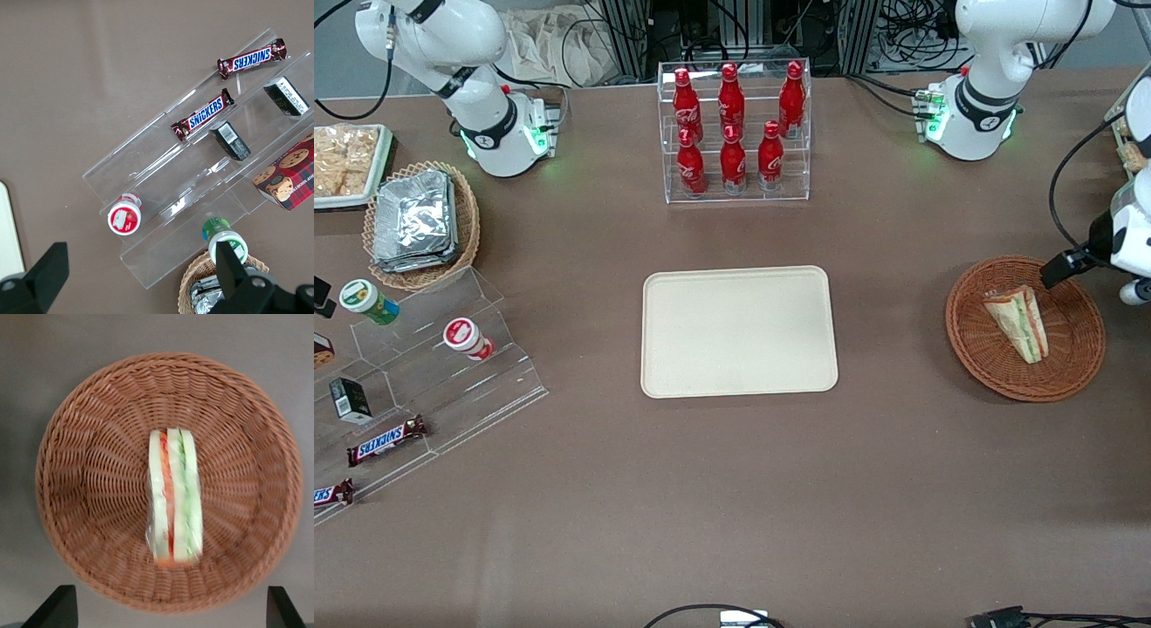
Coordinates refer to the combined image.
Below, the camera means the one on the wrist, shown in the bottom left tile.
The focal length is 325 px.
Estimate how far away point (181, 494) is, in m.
0.336
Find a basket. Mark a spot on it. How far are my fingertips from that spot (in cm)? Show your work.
Where the fingertips would meet: pixel (174, 590), depth ≈ 16.3 cm
Basket: pixel (80, 462), depth ≈ 39.2 cm
Ahead = object depth − fingertip depth = 39.2 − 16.3 = 22.9 cm
Right of the fingertips ≈ -13.1 cm
Down from the fingertips ≈ -8.3 cm
Total distance = √(ahead² + right² + down²) = √(22.9² + (-13.1)² + (-8.3)²) = 27.7 cm
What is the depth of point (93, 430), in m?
0.384
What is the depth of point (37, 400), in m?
0.390
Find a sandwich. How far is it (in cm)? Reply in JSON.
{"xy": [174, 497], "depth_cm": 33.4}
